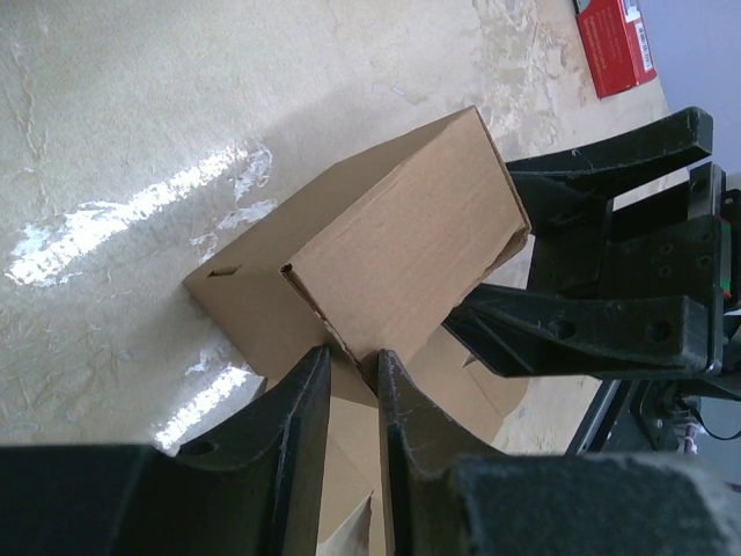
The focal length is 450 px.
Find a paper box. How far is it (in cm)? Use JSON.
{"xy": [364, 261], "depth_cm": 14.5}
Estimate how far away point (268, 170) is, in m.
0.23
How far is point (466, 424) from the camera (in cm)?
31.0
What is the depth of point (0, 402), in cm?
16.5
